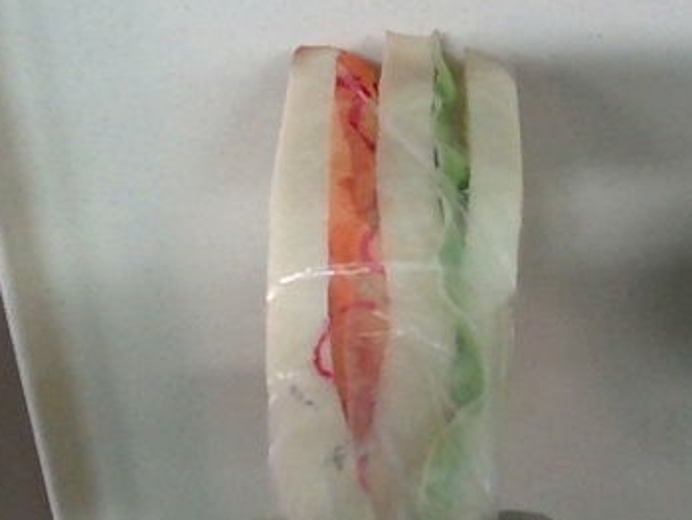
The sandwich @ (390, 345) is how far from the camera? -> Approx. 132 millimetres.
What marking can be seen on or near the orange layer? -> There are thin, curved pinkish-red lines on and around it.
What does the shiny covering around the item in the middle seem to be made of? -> It seems to be made of thin, clear plastic.
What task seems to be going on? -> Picking up or placing a sandwich
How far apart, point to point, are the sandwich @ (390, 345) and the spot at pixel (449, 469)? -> Approx. 22 millimetres.
